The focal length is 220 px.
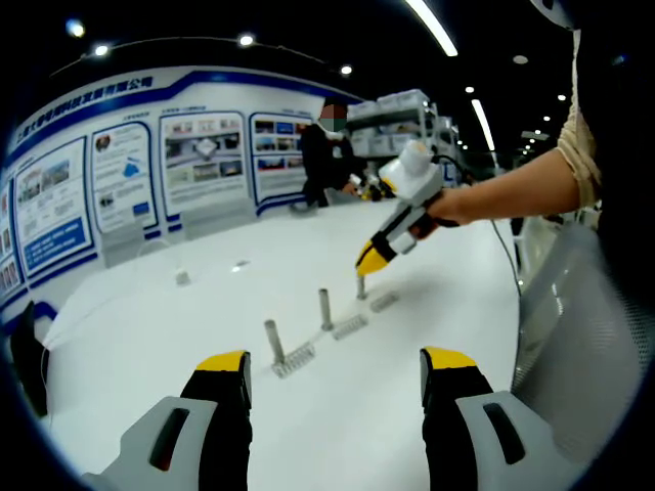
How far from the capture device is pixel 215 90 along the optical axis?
1.598 metres

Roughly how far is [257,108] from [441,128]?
2.495m

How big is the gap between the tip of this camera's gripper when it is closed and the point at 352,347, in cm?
14.1

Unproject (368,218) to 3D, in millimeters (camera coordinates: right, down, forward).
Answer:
(176, -151, 990)

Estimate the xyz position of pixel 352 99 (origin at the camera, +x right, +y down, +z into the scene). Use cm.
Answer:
(35.9, -252.7, 298.4)

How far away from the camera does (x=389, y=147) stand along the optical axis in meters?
2.458

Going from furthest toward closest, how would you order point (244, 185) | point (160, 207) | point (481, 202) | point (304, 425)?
point (244, 185) > point (160, 207) > point (481, 202) > point (304, 425)

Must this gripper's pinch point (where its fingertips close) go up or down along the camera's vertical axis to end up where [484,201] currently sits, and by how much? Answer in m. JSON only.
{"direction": "up", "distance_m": 0.123}

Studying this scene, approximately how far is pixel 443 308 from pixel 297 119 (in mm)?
2856

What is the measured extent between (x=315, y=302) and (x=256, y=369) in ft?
0.520

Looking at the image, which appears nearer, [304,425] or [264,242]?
[304,425]

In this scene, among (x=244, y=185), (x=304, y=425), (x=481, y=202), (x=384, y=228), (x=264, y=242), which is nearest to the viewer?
(x=304, y=425)

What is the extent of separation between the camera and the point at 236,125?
1.912m

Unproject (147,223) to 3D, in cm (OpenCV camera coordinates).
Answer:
(-171.2, -25.6, 148.3)

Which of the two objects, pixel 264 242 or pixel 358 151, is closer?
pixel 264 242

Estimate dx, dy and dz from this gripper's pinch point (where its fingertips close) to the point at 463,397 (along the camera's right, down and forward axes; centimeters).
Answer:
(4.6, -0.3, -5.9)

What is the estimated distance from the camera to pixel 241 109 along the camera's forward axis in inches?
74.15

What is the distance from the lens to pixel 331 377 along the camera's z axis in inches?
7.86

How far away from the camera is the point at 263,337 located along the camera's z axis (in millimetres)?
268

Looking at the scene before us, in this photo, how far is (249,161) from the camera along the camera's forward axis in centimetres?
213.6

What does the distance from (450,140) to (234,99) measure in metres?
3.051

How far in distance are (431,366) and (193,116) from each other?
2.479m

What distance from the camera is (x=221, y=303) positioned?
13.94 inches

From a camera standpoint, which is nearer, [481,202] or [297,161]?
[481,202]

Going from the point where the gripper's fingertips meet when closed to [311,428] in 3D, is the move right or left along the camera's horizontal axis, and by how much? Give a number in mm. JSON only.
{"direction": "left", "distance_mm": 20}

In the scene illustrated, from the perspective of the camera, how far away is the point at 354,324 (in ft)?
0.920

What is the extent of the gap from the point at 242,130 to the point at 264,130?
29.2 cm
